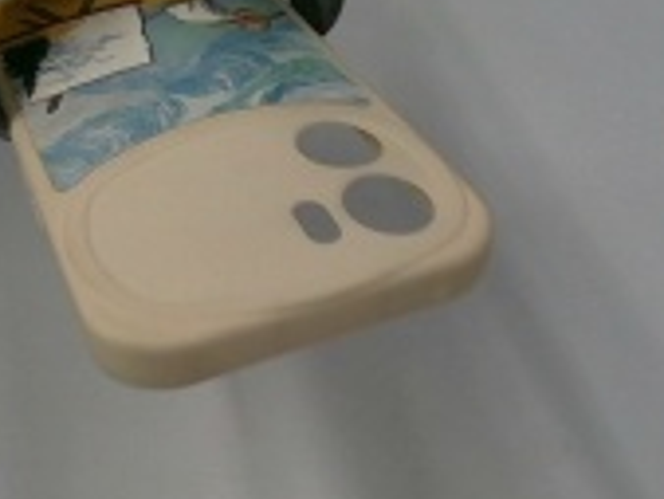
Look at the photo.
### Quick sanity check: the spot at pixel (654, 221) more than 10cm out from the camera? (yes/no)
yes

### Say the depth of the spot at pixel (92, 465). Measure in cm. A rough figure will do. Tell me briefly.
Close to 27cm.

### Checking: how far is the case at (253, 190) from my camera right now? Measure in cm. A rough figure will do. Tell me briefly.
The depth is 16cm.

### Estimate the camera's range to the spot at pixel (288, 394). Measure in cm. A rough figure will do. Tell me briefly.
It's 28cm away.

